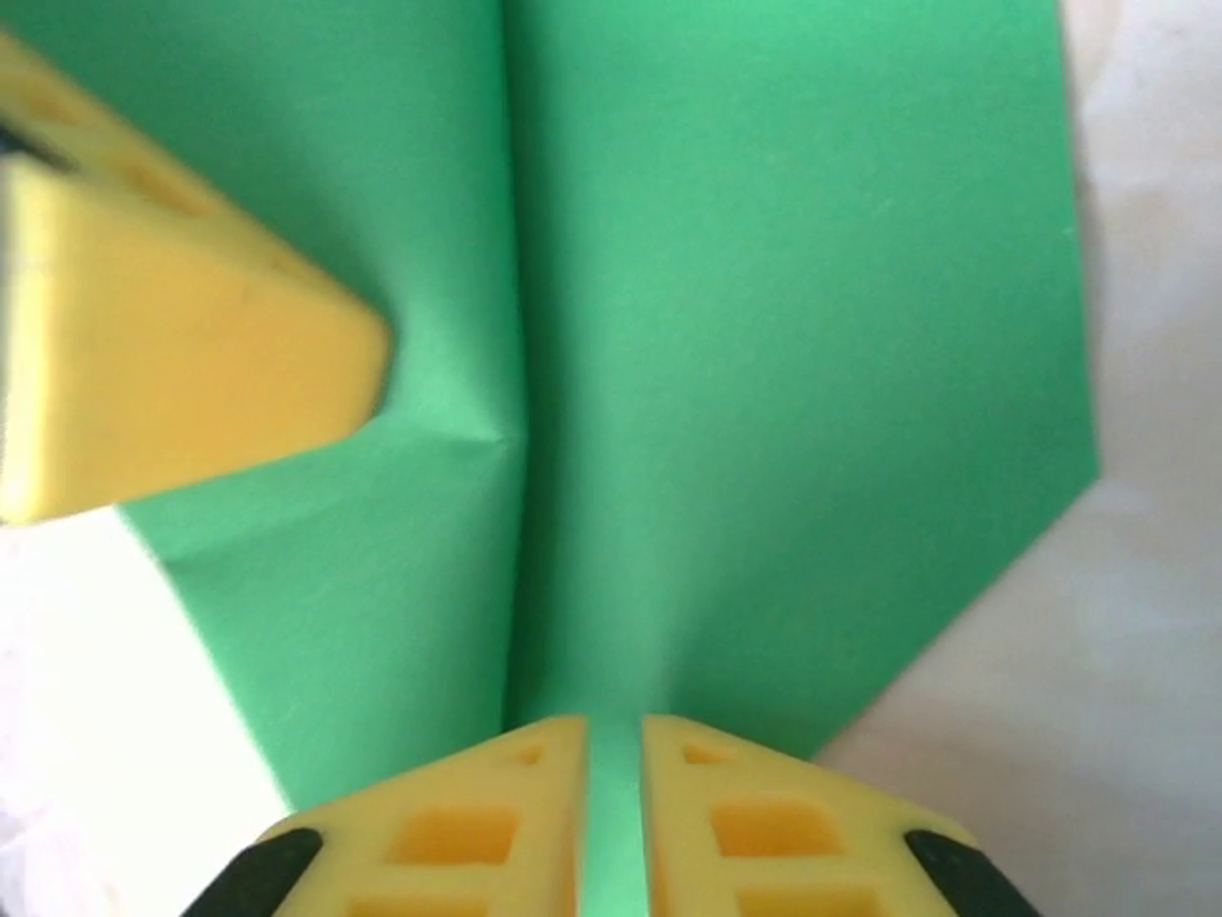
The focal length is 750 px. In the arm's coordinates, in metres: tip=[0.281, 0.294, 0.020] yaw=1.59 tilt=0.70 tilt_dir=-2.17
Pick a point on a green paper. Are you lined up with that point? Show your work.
Green paper: pixel (791, 249)
Going straight down, the gripper lands at: (643, 732)
Gap right in the picture ≈ 0.019 m
Gap up in the picture ≈ 0.060 m
Picture right, in the arm's axes = (cos(yaw), sin(yaw)) = (cos(1.59), sin(1.59)) = (-0.019, 1.000)
Picture up, in the arm's axes = (-sin(yaw), cos(yaw)) = (-1.000, -0.019)
Move = gap right × picture right + gap up × picture up = 0.019 × (-0.019, 1.000) + 0.060 × (-1.000, -0.019) = (-0.060, 0.018) m
Goal = tip + move = (0.281, 0.294) + (-0.060, 0.018) = (0.221, 0.312) m
Length of the move = √((-0.060)² + 0.018²) = 0.063 m
Lined up (within 0.02 m)? 0.063 ≥ 0.02, so no
